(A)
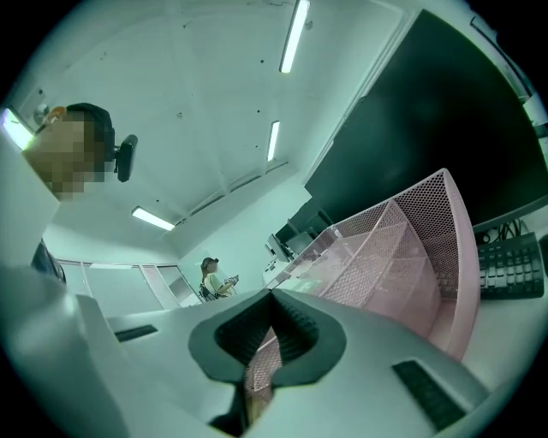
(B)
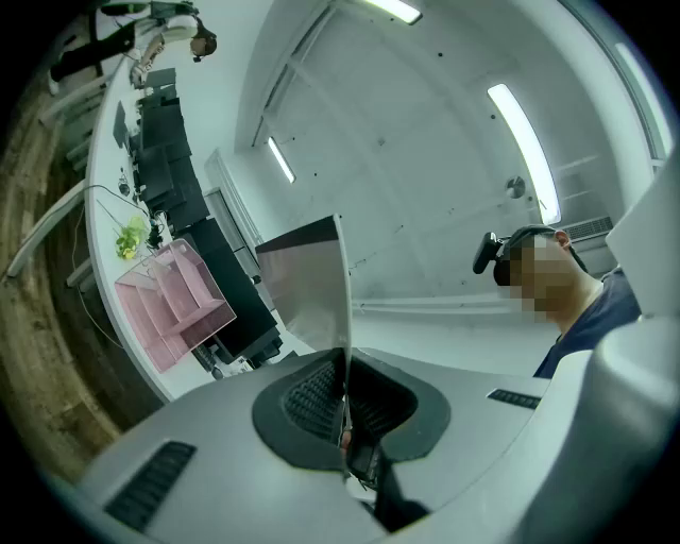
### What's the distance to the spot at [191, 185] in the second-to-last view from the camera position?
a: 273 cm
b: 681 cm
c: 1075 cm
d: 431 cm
a

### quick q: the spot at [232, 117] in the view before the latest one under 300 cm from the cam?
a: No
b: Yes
b

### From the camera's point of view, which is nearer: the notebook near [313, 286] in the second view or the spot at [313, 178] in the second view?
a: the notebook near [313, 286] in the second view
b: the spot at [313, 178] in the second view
a

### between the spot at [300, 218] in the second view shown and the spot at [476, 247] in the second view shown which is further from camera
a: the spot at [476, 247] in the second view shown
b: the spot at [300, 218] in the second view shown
b

